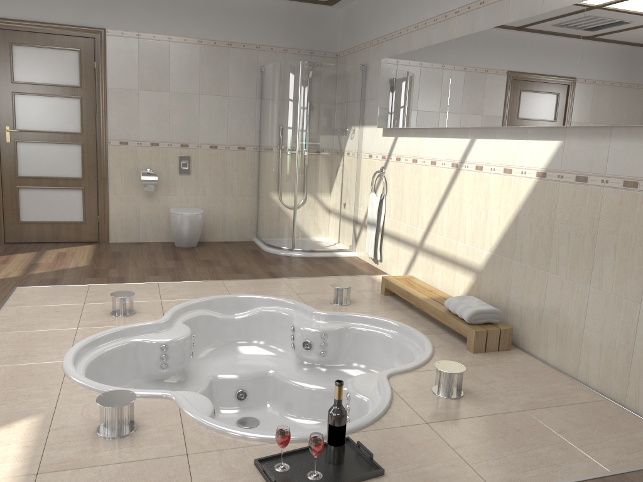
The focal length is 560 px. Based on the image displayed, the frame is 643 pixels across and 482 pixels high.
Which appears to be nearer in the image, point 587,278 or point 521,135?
point 587,278

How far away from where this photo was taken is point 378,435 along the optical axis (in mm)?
2261

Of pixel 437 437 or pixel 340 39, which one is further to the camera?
pixel 340 39

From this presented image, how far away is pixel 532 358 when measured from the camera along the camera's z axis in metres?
3.18

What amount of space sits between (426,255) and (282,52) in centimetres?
299

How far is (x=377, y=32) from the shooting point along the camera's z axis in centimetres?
522

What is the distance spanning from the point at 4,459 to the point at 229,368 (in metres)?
1.89

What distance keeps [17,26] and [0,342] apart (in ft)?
11.6

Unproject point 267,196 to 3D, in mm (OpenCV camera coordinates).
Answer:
(-566, -468, 5802)

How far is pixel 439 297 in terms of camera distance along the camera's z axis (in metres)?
3.85

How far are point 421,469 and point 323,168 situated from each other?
3817 mm

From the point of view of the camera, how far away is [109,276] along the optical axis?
14.8 feet

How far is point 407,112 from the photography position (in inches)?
177

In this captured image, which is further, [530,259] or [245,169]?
[245,169]

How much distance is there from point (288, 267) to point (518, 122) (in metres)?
2.56

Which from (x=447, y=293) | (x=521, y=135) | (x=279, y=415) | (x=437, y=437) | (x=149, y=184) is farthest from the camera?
(x=149, y=184)

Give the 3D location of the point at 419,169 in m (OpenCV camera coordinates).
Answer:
(0.79, -0.57, 4.49)

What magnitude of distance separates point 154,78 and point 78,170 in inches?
47.7

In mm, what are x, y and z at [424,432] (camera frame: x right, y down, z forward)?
(427, 791, 2304)

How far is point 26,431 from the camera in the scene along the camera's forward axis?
85.0 inches

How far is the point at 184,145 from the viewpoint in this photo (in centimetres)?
589

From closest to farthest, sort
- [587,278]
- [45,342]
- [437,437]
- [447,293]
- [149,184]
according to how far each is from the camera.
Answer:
[437,437], [587,278], [45,342], [447,293], [149,184]

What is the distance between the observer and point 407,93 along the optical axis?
4.48m
